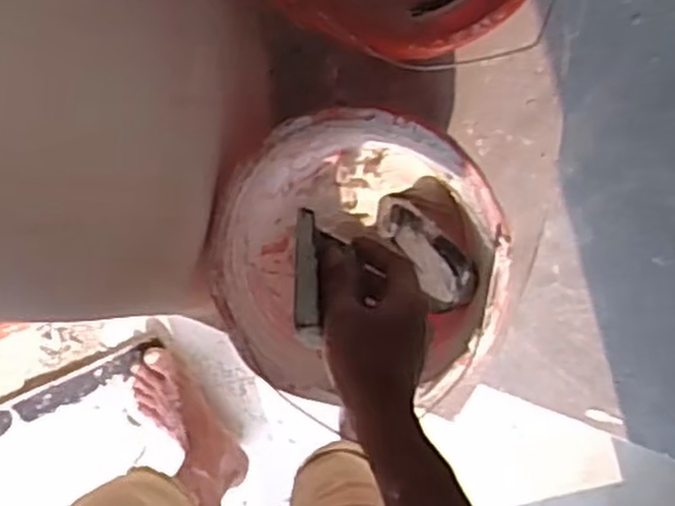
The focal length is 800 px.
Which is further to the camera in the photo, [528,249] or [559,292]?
[559,292]

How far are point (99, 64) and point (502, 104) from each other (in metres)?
0.40

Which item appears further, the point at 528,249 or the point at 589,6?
the point at 589,6

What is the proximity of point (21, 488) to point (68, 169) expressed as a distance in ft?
3.31

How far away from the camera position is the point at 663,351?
102.9cm

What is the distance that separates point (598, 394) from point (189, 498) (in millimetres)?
495

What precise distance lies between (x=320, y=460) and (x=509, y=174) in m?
0.35

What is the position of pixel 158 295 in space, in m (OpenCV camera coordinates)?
(-0.134, 0.031, 0.607)

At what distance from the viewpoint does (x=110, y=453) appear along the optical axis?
129.4 cm

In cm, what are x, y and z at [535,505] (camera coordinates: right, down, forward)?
(30.5, 38.9, 123.3)

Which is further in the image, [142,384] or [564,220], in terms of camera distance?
[142,384]

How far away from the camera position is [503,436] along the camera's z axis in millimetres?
1220

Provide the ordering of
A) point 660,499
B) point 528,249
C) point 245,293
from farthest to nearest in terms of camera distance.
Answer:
1. point 660,499
2. point 528,249
3. point 245,293

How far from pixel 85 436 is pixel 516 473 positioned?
0.67 metres

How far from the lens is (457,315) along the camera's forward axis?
26.78 inches

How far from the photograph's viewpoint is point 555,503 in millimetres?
1223

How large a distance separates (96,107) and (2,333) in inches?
34.27

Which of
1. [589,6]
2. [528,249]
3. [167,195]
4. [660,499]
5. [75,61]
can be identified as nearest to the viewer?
[75,61]

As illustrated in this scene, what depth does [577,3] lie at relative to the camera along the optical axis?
2.944ft

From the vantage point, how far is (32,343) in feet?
4.17

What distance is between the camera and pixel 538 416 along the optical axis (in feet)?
3.95

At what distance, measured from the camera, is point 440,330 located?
2.268ft

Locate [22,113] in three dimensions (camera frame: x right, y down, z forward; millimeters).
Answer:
(-171, -76, 443)
